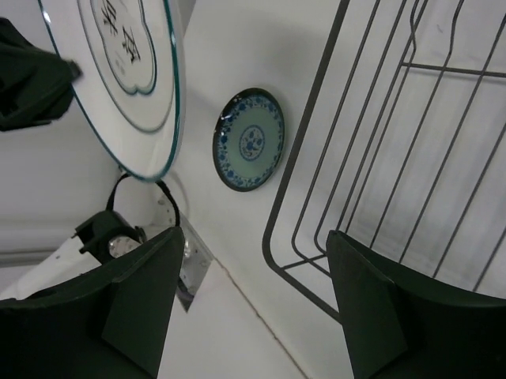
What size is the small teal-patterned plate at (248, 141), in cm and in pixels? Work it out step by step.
Physical size ≈ 15.0 cm
Edges: (248, 89), (248, 190)
Size in pixels = 190 − 89 = 101 px
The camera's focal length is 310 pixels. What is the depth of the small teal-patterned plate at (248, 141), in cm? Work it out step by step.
Depth = focal length × physical size / size in pixels = 310 × 15.0 / 101 = 46.0 cm
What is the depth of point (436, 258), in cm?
28.4
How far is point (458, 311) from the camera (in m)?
0.053
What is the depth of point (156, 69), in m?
0.181
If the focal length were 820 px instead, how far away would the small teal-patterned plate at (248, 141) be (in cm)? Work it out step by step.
Depth = focal length × physical size / size in pixels = 820 × 15.0 / 101 = 121.8 cm
